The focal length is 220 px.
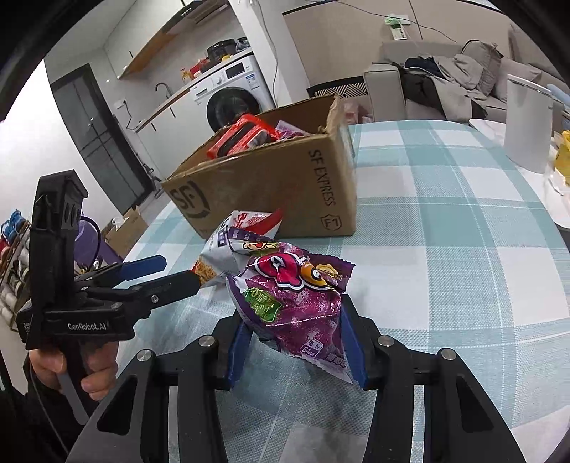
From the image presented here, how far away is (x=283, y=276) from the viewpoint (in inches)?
4.17

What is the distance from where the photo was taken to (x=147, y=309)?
106 millimetres

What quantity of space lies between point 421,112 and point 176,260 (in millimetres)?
1172

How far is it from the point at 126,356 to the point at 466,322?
29.6 cm

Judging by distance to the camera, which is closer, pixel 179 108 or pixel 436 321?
pixel 436 321

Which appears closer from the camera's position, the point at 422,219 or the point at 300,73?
the point at 422,219

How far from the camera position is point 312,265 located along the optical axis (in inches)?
4.45

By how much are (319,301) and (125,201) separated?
269.4 centimetres

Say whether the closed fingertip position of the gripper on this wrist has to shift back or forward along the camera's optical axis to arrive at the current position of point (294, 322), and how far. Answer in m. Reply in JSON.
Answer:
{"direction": "back", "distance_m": 0.032}

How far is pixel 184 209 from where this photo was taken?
22.1 cm

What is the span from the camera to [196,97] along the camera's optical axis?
127.9 centimetres

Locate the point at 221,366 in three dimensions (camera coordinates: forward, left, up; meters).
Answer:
(0.067, 0.027, -0.043)

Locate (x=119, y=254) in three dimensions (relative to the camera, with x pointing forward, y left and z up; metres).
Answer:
(1.082, 1.143, -0.053)

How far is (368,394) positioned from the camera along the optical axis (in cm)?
10.1

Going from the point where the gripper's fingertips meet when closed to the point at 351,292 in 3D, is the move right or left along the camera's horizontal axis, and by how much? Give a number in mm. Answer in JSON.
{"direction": "right", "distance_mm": 40}

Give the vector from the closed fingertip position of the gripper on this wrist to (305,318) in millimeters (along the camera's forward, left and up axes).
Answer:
(-31, -3, 3)

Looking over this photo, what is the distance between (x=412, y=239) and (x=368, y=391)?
125 mm

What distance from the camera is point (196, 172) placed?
6.80 inches

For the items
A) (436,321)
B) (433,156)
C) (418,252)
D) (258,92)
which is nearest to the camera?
(436,321)

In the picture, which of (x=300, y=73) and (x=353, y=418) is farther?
(x=300, y=73)

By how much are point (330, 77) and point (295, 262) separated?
2.273m

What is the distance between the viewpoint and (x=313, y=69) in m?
1.611

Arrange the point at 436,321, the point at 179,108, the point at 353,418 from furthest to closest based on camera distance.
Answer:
the point at 179,108 → the point at 436,321 → the point at 353,418

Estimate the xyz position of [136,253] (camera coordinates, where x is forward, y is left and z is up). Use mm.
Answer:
(325, 292, -12)

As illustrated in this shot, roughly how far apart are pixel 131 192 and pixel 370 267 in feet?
8.904

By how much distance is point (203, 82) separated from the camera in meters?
1.170

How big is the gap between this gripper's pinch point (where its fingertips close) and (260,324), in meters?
0.039
